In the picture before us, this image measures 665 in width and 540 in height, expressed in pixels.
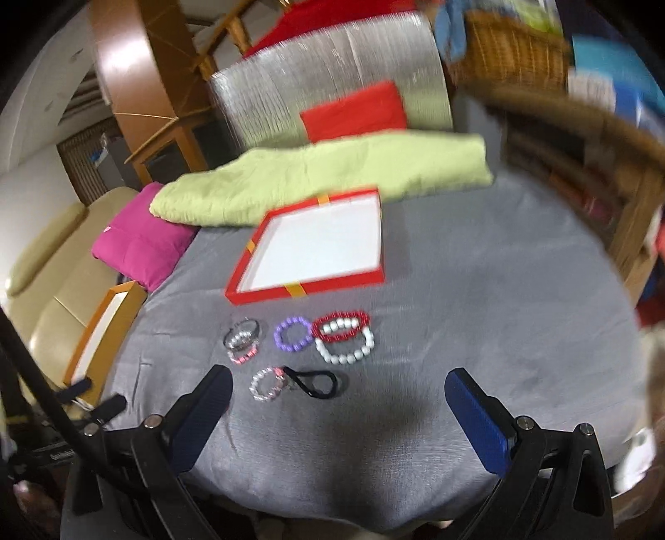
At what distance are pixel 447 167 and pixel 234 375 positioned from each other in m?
0.55

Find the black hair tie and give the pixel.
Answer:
[318, 384]

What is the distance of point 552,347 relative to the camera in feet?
0.75

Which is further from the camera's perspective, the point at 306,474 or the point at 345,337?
the point at 345,337

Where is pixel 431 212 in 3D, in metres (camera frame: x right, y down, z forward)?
(0.194, -0.164, 0.482)

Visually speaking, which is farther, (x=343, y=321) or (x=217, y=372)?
(x=343, y=321)

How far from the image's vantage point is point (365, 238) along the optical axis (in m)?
0.45

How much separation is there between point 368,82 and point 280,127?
430 millimetres

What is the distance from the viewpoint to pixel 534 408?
18.9cm

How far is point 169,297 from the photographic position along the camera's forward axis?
48.1 cm

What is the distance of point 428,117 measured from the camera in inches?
31.75

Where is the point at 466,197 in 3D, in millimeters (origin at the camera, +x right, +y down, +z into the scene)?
(296, -217, 502)

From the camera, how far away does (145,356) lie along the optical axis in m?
0.37

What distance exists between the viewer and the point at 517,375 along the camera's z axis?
22.1 cm

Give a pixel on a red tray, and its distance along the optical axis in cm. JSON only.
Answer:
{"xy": [310, 291], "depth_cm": 37.1}

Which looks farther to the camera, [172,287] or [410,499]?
[172,287]

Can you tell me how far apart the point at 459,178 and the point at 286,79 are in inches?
33.46

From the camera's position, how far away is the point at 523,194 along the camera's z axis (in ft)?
1.56

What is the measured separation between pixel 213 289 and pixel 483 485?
519 mm
